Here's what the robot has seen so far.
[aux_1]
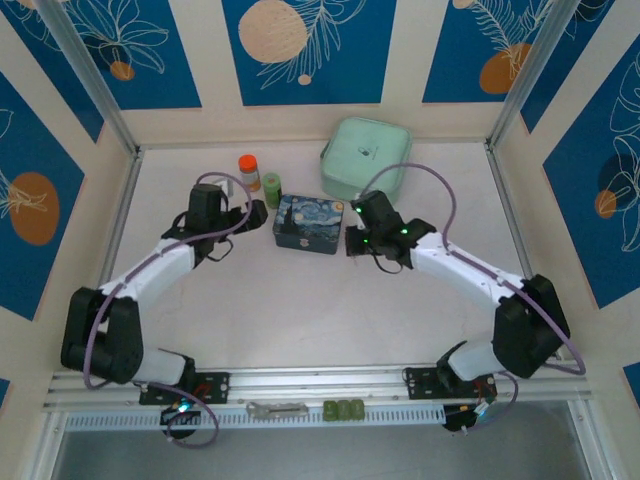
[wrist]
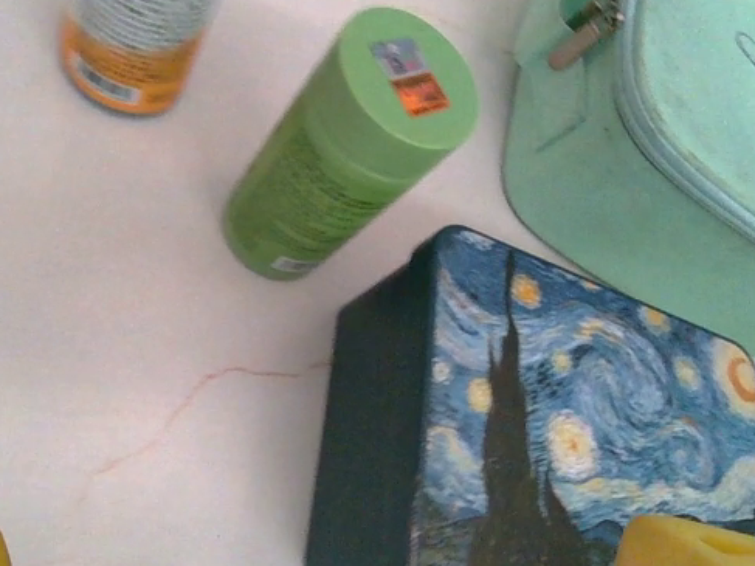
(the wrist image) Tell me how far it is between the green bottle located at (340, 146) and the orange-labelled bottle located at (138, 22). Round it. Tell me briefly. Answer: Just about 9 cm.
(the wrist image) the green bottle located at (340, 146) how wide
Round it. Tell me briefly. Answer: Maybe 5 cm.
